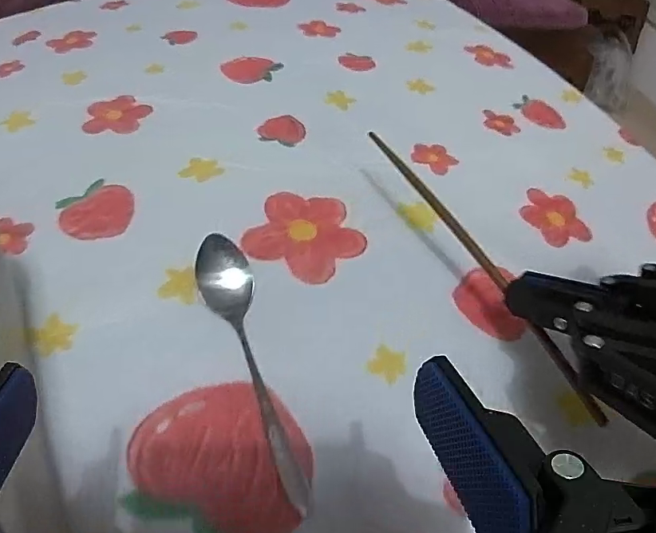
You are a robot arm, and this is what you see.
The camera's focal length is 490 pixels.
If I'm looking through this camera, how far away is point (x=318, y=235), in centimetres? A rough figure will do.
28 centimetres
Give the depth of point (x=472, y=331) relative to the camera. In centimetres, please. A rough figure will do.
25 centimetres
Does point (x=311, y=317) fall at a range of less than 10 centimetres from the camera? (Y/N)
N
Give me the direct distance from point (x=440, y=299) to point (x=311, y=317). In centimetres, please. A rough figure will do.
7 centimetres
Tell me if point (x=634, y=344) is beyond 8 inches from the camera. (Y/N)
N
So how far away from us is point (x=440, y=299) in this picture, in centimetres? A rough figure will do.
26 centimetres
